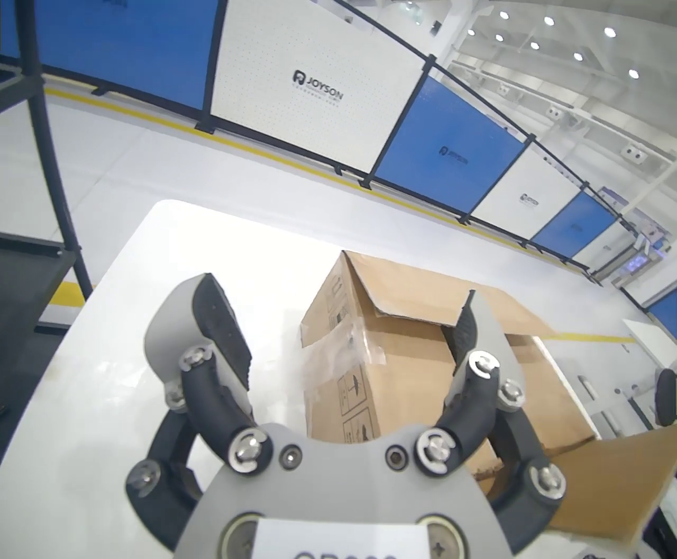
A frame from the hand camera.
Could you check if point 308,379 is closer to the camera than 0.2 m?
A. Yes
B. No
B.
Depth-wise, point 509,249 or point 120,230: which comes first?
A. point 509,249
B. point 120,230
B.
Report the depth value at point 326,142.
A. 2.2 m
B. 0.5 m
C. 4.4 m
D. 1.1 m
A.
